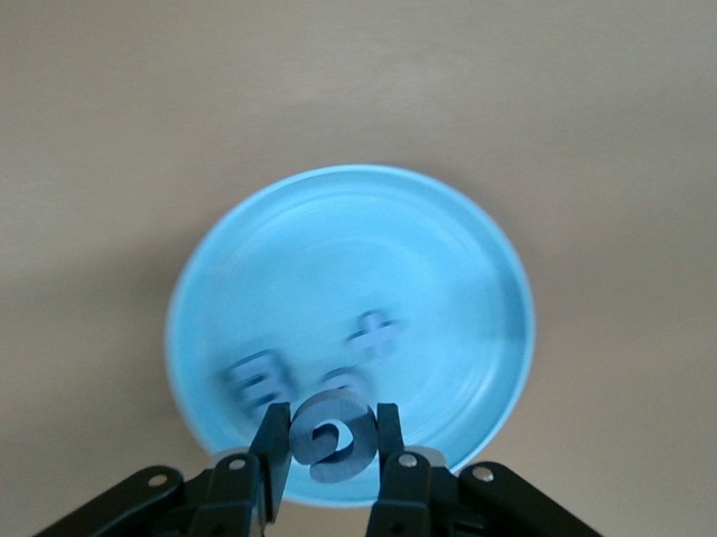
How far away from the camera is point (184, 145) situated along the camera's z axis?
0.225m

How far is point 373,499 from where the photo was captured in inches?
10.10

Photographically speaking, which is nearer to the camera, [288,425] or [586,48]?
[288,425]

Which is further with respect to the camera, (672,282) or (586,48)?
(672,282)

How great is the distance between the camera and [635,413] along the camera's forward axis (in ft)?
0.958

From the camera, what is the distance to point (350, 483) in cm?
26.0

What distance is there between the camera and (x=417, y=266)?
0.813 ft

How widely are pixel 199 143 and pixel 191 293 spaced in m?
0.079

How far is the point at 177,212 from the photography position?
23.2 cm

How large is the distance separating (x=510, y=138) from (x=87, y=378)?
27.6 centimetres

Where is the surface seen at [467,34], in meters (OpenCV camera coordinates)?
(0.057, -0.126, 0.229)

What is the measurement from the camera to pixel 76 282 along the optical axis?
0.234 m

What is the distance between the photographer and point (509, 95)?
0.238 m

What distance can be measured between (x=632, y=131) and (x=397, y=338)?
0.182 m

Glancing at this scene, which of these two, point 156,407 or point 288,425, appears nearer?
point 288,425

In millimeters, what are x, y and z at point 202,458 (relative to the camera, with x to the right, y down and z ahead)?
(-97, 115, 264)

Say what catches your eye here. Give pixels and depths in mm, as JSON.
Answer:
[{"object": "blue plus", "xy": [372, 333], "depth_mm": 251}]

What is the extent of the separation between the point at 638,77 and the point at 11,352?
383mm
